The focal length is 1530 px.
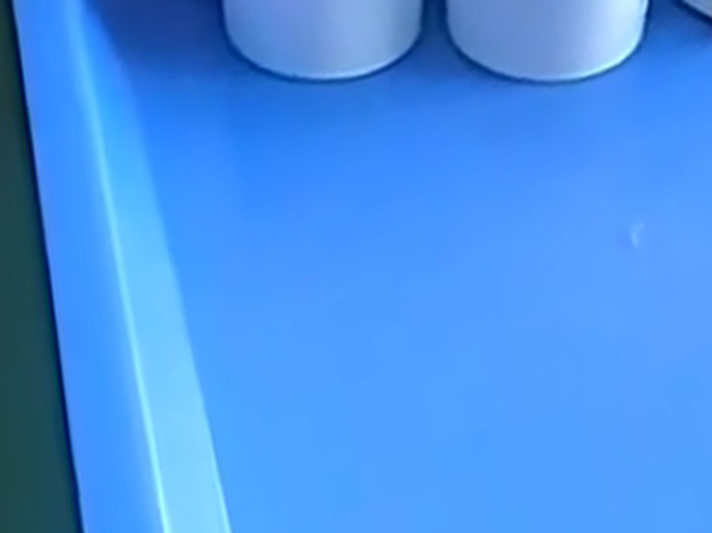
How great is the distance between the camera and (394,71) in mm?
384

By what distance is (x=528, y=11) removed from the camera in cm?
36.5

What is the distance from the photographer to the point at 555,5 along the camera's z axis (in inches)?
14.25

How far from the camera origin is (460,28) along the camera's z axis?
1.240ft

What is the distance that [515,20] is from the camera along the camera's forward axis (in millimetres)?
368
